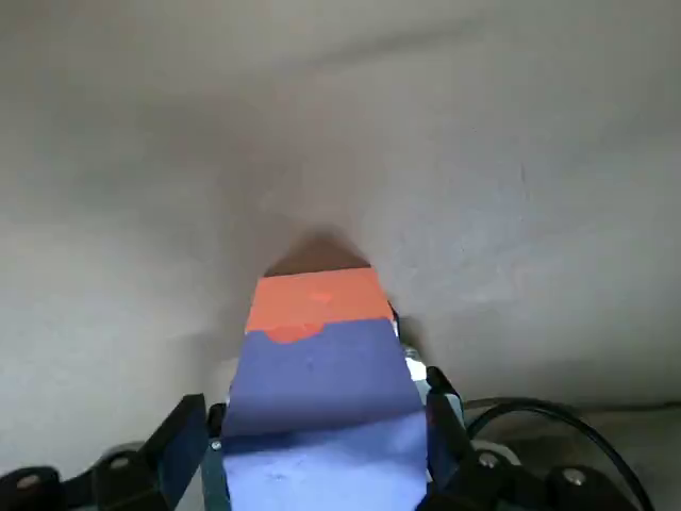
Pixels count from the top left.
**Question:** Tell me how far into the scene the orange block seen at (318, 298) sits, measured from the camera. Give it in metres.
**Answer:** 0.191 metres

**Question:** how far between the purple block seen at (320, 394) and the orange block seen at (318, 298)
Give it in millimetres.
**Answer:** 67 millimetres

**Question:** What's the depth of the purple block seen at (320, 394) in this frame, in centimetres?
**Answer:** 12.8 centimetres

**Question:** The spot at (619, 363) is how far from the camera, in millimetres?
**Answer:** 257 millimetres

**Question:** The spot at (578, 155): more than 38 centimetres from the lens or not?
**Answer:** no

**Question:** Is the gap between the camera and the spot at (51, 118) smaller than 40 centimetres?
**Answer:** yes

